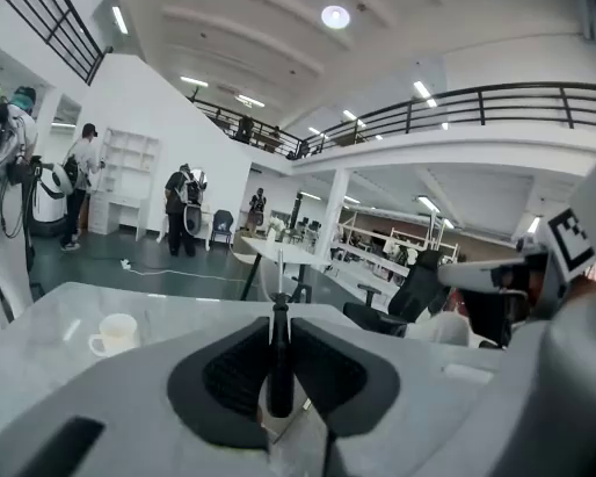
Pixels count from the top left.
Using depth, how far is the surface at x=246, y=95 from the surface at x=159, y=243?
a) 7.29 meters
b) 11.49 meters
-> a
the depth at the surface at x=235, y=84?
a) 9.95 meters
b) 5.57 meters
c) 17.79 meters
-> b
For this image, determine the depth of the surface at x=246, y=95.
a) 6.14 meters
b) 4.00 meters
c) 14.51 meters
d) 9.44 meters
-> a
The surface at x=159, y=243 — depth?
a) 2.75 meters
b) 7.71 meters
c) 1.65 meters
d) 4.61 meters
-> a
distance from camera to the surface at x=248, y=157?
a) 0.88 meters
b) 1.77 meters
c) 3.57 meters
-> c
